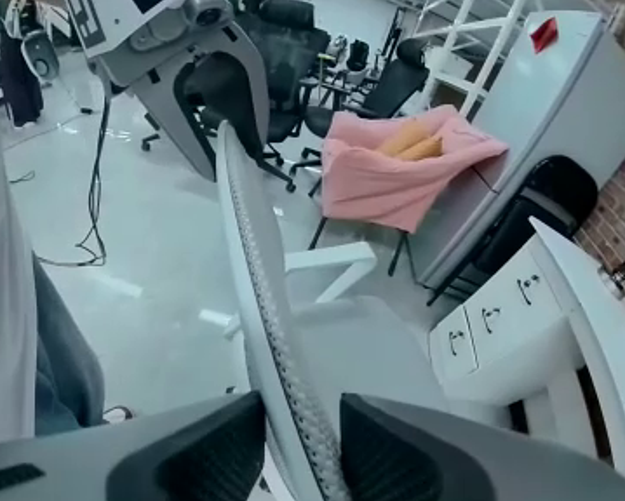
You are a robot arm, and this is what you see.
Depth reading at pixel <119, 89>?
15 centimetres.
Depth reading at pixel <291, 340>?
11 centimetres.
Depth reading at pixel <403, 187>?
113 centimetres.
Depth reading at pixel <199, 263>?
118 centimetres.
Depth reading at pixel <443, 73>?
176 centimetres.
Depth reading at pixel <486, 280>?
124 centimetres.
